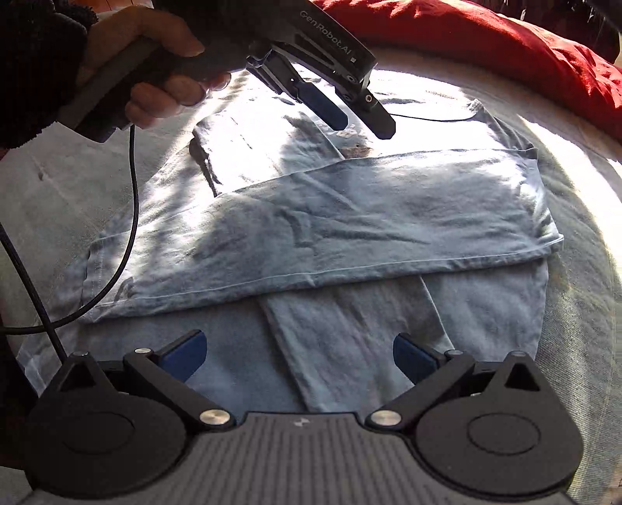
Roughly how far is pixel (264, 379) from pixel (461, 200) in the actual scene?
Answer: The segment joining pixel (264, 379) and pixel (461, 200) has a length of 19.6 cm.
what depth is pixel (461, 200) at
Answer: Pixel (461, 200) sits 20.3 cm from the camera.
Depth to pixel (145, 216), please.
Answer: The camera is separated from pixel (145, 216) by 24.1 cm.
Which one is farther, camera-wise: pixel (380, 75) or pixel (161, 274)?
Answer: Comparing pixel (380, 75) with pixel (161, 274), the object at greater depth is pixel (380, 75).
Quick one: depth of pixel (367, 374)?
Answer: Measured from the camera, pixel (367, 374) is 14.8 cm away.
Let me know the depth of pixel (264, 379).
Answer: The depth of pixel (264, 379) is 15.3 cm.
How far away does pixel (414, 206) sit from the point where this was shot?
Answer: Looking through the camera, pixel (414, 206) is about 20.4 cm away.
